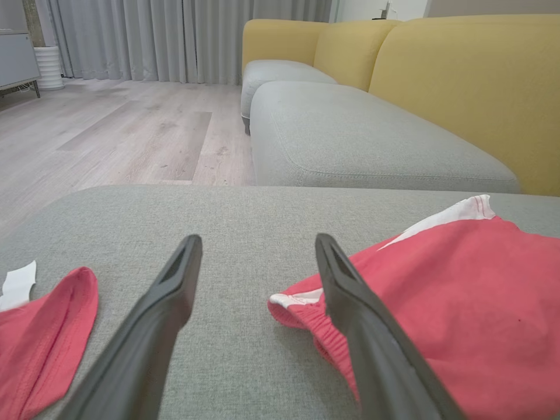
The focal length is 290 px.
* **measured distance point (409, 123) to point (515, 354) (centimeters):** 78.2
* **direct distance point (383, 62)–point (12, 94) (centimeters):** 304.2
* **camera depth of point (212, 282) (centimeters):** 23.5
